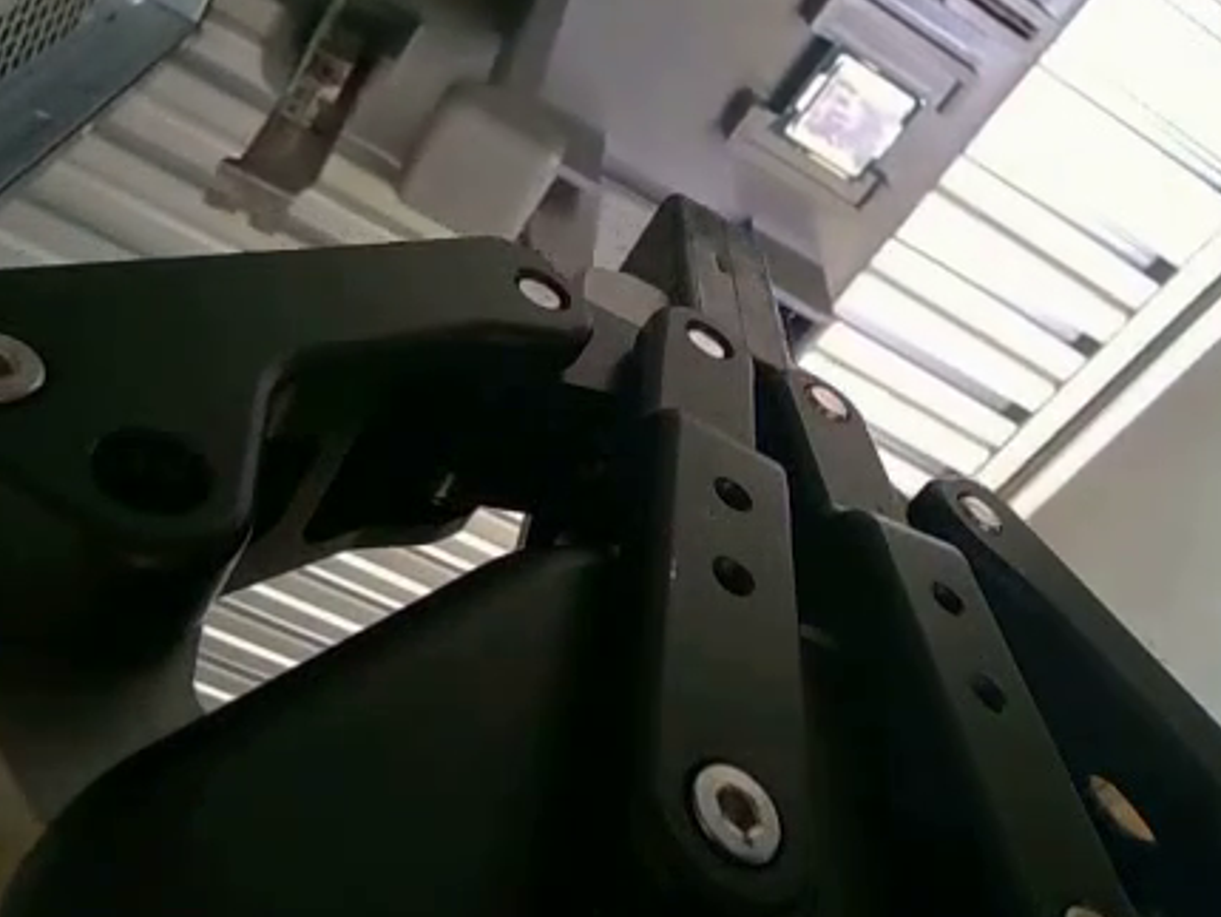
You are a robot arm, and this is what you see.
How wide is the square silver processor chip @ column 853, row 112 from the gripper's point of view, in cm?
3.5 centimeters

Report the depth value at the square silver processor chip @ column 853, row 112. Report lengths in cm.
36.2 centimeters

